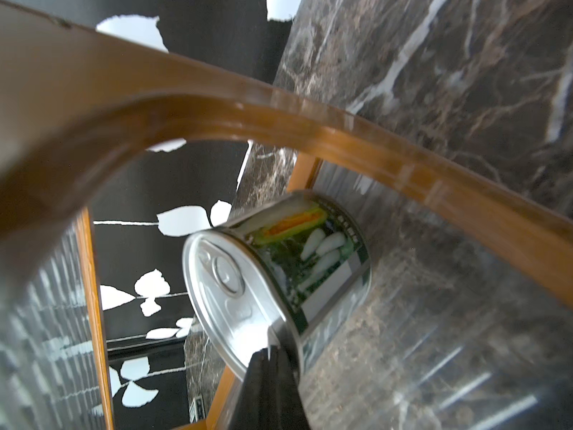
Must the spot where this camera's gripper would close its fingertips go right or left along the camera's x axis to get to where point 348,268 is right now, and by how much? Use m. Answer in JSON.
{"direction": "right", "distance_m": 0.038}

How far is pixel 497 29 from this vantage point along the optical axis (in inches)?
4.14

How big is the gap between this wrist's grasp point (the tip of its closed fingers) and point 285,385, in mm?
25

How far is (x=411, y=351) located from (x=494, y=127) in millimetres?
102

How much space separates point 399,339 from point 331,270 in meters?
0.057

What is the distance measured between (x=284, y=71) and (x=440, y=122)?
174 mm

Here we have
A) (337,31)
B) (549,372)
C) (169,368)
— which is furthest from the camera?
(169,368)

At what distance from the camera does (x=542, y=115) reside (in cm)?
9.4

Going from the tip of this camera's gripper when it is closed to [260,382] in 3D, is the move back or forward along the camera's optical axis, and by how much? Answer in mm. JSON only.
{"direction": "back", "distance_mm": 22}

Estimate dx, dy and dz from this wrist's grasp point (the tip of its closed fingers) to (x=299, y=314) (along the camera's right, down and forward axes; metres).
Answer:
(0.013, -0.015, 0.005)

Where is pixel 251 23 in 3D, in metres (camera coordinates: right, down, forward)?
(-0.038, -0.187, 0.255)

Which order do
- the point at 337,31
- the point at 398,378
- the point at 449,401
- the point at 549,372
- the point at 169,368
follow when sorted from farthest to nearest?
the point at 169,368
the point at 337,31
the point at 398,378
the point at 449,401
the point at 549,372

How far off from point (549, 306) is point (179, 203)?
1.335 ft

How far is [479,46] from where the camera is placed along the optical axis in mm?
110

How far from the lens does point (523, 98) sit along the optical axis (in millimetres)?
98

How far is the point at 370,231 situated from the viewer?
0.151m

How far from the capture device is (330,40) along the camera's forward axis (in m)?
0.189

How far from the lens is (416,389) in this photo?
0.124m

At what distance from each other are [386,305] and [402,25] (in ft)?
0.473

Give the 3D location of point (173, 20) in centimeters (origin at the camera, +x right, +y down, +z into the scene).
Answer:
(-11.1, -17.5, 22.9)

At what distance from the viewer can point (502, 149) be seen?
102mm

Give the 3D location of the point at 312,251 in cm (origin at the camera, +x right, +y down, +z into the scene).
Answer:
(1.2, 1.6, 11.3)

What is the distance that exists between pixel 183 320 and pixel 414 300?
73.9cm

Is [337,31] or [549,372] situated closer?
[549,372]

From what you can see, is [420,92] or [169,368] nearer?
[420,92]

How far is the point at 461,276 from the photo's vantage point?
0.111m
